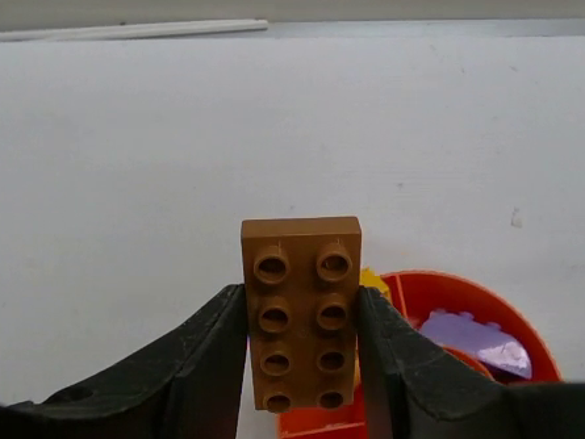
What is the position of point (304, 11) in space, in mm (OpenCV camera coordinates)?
(11, -190, 476)

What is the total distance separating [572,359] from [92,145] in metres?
0.396

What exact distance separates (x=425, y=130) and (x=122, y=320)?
275 mm

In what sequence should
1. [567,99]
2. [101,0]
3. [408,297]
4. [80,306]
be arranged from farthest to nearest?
1. [101,0]
2. [567,99]
3. [80,306]
4. [408,297]

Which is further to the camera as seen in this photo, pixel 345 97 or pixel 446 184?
pixel 345 97

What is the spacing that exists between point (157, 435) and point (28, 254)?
1.183ft

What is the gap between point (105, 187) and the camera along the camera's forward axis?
40.3cm

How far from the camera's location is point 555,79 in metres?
0.440

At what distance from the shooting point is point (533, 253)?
379mm

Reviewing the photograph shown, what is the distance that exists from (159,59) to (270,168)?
0.142m

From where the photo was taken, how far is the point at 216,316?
0.117 meters

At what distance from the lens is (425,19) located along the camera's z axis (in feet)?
1.595

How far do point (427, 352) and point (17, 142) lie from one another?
0.417 m

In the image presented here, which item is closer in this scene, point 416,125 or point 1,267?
point 1,267

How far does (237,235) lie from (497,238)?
197 millimetres

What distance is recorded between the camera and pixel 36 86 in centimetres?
44.1

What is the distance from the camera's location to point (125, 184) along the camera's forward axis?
404 mm

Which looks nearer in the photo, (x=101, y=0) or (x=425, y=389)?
(x=425, y=389)

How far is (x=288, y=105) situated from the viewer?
43.1 cm

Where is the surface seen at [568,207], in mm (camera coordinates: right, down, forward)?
(218, -10, 393)

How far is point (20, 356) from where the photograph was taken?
1.162 ft

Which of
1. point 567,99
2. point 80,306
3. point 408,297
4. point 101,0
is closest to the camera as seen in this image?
point 408,297

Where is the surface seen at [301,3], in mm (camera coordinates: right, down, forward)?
(9, -194, 468)
